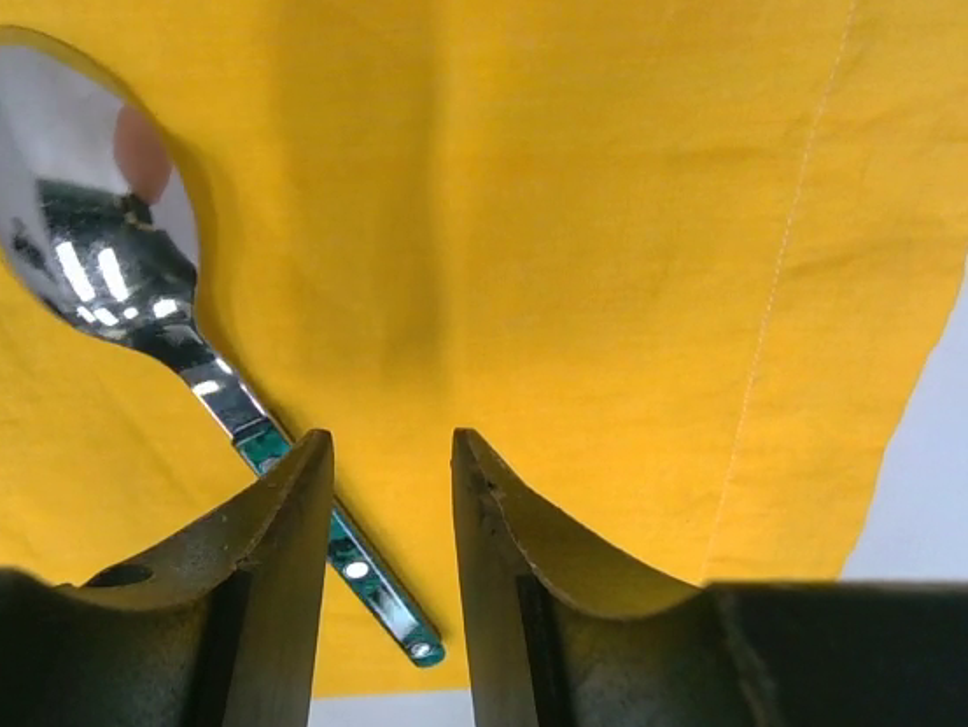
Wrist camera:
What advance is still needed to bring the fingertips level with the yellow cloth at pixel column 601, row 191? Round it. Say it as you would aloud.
four centimetres

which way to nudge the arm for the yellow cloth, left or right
right

